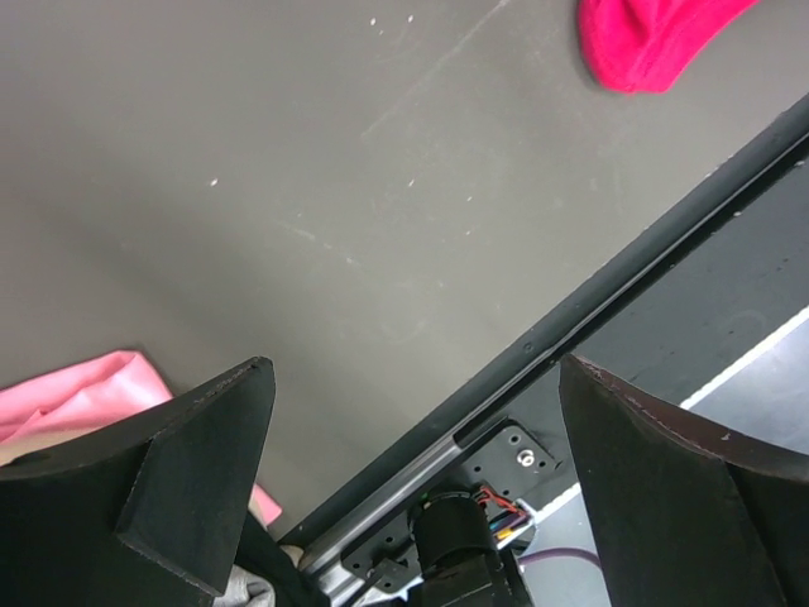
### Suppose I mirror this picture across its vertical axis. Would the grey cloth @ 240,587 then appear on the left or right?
Right.

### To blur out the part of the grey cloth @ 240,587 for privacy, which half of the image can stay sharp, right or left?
Right.

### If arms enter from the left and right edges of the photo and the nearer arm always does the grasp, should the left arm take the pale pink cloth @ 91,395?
Yes.

